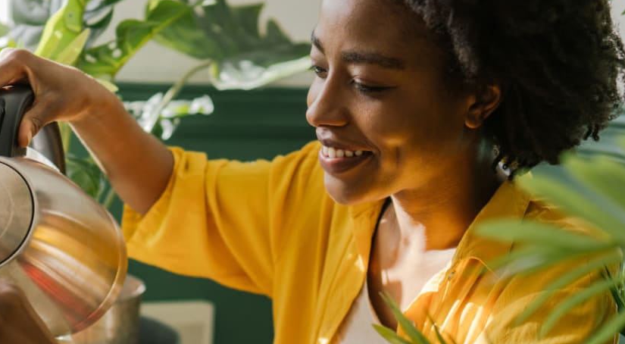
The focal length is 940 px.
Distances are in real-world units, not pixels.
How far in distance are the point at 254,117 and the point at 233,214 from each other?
529 millimetres

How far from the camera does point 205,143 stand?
1.66 meters

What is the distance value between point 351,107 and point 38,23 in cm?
53

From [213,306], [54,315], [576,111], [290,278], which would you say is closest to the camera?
[54,315]

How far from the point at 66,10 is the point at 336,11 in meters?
0.39

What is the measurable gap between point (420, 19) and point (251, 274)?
0.47m

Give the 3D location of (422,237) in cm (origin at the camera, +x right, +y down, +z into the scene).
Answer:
(13, 8, 110)

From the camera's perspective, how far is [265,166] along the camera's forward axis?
123cm

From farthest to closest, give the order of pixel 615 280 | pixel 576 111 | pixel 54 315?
pixel 576 111
pixel 54 315
pixel 615 280

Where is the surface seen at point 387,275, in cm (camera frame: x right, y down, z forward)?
(9, 12, 113)

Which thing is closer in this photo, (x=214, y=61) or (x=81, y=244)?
(x=81, y=244)

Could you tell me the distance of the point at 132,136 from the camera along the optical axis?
3.65ft

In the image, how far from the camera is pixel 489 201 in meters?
1.02

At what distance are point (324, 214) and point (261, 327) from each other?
64cm

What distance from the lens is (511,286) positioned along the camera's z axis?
33.6 inches

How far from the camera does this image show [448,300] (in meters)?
0.96

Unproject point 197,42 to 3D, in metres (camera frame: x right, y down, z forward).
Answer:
(-0.17, -0.19, 1.39)

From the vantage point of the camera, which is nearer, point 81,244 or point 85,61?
point 81,244

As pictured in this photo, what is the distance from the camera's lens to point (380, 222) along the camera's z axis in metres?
1.17

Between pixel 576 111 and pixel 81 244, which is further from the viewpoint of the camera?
pixel 576 111

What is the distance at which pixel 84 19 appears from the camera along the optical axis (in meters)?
1.22

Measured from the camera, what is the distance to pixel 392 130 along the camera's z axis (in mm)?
937

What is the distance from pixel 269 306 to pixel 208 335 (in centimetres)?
14
